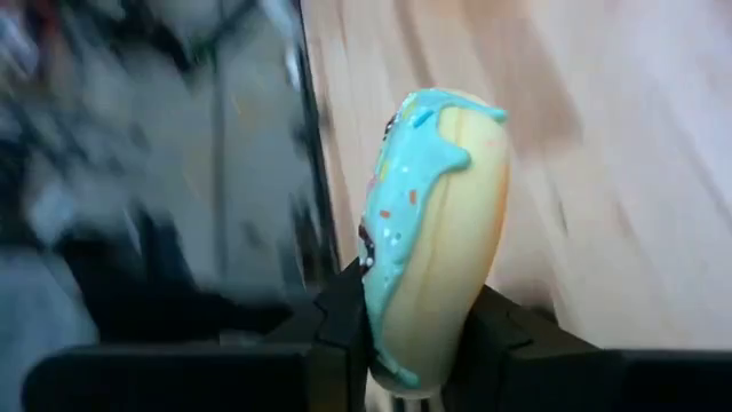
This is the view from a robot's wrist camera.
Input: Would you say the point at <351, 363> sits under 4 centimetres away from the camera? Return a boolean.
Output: False
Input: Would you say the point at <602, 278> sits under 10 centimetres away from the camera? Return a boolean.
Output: False
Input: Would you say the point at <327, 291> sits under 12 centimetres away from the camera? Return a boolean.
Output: True
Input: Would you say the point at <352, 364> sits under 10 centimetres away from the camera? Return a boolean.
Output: True
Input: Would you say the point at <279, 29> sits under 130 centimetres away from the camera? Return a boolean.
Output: True
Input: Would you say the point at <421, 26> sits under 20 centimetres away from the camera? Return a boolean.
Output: False
